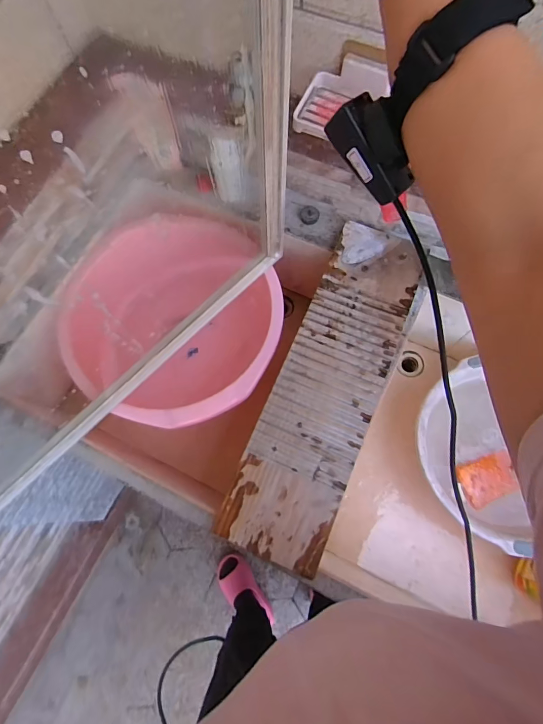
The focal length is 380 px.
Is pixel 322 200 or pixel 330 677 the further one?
pixel 322 200

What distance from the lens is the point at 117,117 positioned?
0.69 metres

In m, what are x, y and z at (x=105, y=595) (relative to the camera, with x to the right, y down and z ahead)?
(-0.547, 0.769, 1.247)

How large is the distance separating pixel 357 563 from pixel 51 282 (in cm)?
80.2

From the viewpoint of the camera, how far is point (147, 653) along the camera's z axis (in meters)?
1.19

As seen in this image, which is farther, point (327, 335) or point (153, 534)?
point (153, 534)

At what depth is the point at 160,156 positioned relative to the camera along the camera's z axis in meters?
0.76

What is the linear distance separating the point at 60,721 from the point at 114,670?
0.18 metres

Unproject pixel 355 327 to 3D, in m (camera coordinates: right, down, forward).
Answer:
(0.143, -0.058, 0.646)

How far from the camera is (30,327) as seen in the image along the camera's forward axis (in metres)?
0.67

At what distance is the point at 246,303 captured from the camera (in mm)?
822

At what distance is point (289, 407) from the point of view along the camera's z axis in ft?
1.98

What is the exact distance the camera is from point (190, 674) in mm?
1187

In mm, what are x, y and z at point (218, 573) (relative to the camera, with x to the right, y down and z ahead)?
(-177, 702, 1252)

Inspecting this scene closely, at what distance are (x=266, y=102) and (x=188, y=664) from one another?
4.888ft

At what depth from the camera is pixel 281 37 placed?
362mm

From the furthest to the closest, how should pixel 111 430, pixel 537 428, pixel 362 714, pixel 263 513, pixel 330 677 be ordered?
pixel 111 430
pixel 263 513
pixel 330 677
pixel 362 714
pixel 537 428

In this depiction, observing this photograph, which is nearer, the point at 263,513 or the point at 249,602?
the point at 263,513

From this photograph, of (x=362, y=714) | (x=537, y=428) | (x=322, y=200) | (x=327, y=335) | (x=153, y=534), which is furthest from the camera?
(x=153, y=534)

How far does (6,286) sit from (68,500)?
0.62m

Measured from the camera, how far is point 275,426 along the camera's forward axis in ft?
1.96

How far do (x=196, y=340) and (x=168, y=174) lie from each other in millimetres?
349

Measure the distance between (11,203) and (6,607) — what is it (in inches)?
43.35
